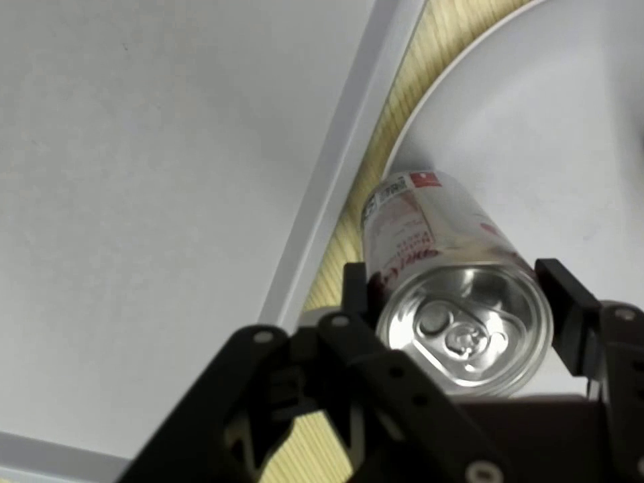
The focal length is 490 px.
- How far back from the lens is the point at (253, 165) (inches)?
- 10.0 inches
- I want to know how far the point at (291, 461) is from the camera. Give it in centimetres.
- 33.5 centimetres
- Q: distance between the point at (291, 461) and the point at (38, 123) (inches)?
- 9.9 inches
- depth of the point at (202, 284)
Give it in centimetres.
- 28.1 centimetres
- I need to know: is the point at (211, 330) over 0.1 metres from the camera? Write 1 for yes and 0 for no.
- 1
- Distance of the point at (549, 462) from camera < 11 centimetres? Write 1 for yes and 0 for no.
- 1
